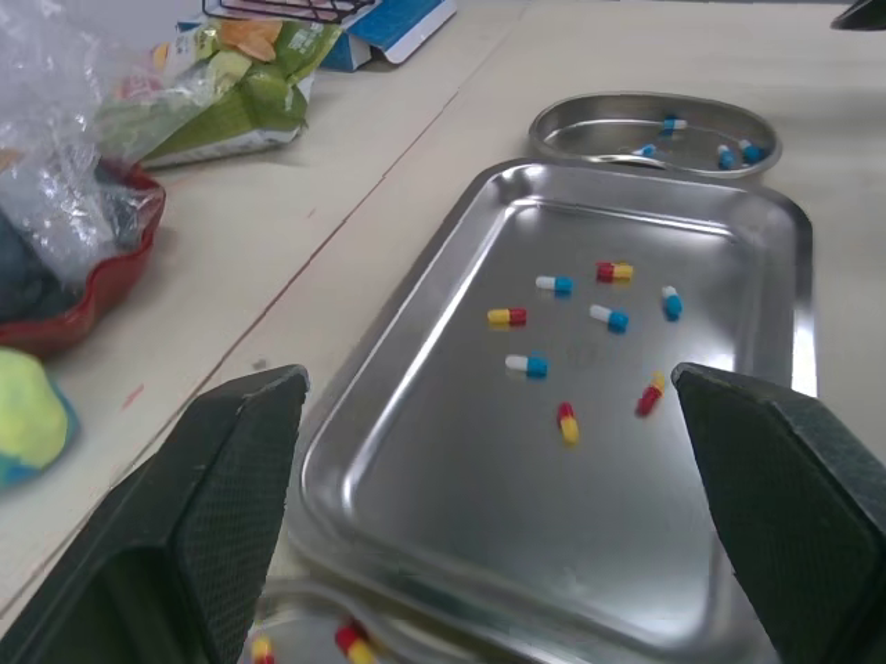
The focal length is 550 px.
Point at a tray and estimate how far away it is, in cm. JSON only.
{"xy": [591, 127], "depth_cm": 45.1}
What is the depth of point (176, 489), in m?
0.060
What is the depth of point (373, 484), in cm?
25.2
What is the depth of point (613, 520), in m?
0.229
